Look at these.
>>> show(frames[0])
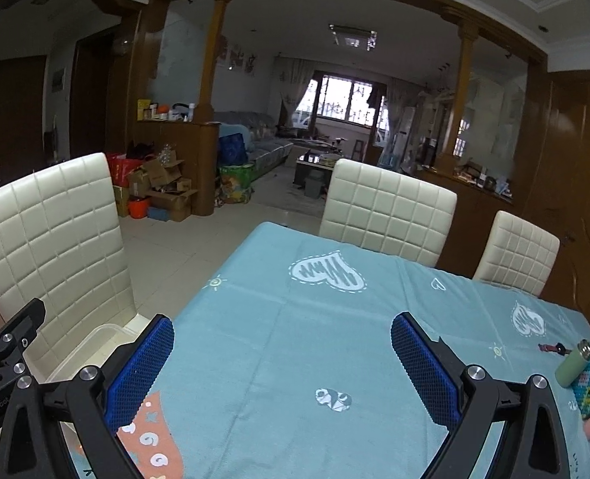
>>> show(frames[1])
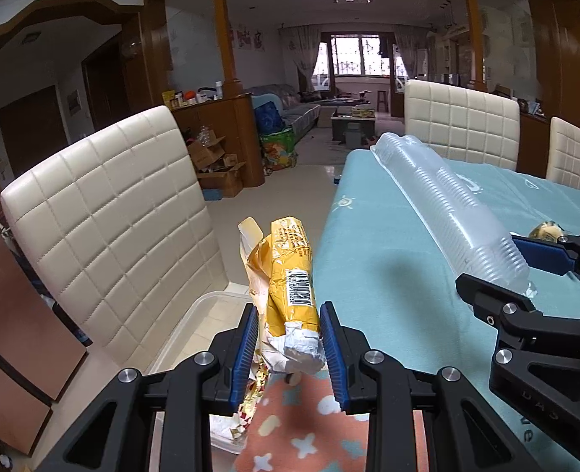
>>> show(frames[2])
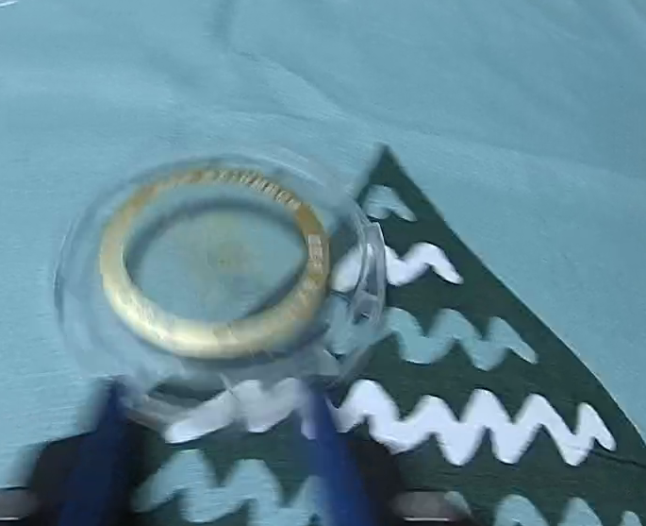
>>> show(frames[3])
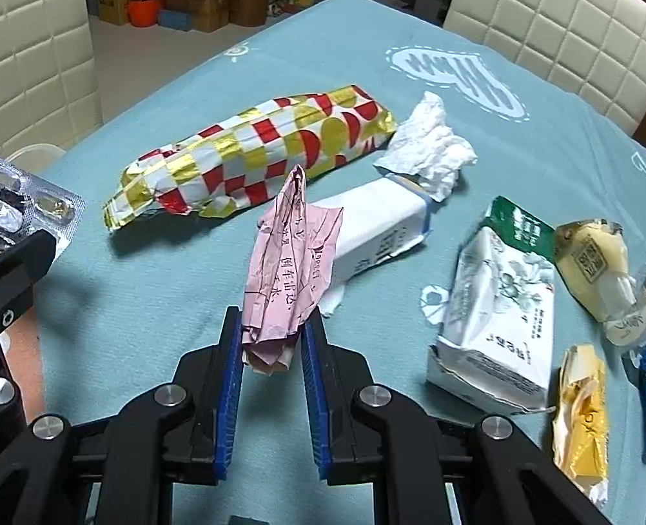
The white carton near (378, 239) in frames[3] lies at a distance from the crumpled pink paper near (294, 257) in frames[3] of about 8 cm.
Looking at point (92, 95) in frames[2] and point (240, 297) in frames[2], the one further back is point (92, 95) in frames[2].
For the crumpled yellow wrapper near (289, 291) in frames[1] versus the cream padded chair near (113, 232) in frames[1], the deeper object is the cream padded chair.
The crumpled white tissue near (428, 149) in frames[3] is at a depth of 24 cm.
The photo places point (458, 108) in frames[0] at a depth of 159 cm.
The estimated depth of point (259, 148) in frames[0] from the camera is 378 cm.
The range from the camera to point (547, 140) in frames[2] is 21 cm.
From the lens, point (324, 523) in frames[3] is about 13 cm away.
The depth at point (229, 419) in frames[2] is 13 cm.
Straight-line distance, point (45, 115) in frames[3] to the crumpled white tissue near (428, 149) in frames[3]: 56 cm.
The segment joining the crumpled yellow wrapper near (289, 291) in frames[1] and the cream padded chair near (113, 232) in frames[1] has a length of 40 cm.
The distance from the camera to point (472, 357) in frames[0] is 39 cm.
